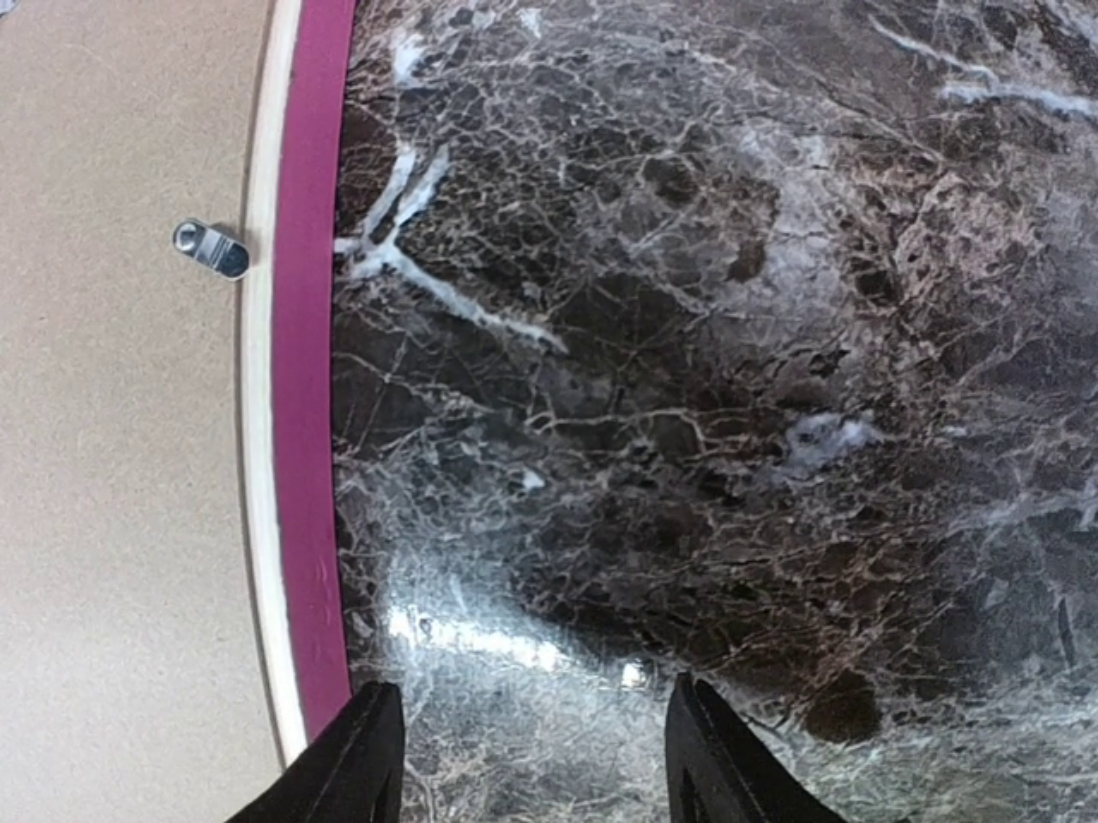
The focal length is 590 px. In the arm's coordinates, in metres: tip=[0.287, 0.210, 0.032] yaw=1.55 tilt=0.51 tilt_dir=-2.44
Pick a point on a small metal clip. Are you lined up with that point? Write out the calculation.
Small metal clip: pixel (199, 240)
Where the gripper would land: (572, 657)
Offset right in the image ≈ -0.077 m
Offset up in the image ≈ 0.088 m
Image right, in the arm's axes = (cos(yaw), sin(yaw)) = (cos(1.55), sin(1.55)) = (0.021, 1.000)
Image up, in the arm's axes = (-sin(yaw), cos(yaw)) = (-1.000, 0.021)
Move = offset right * image right + offset up * image up = -0.077 * (0.021, 1.000) + 0.088 * (-1.000, 0.021) = (-0.090, -0.075) m
Goal = tip + move = (0.287, 0.210) + (-0.090, -0.075) = (0.197, 0.135) m
Distance to move = sqrt((-0.090)^2 + (-0.075)^2) = 0.117 m
Lined up (within 0.02 m)? 0.117 >= 0.02, so no
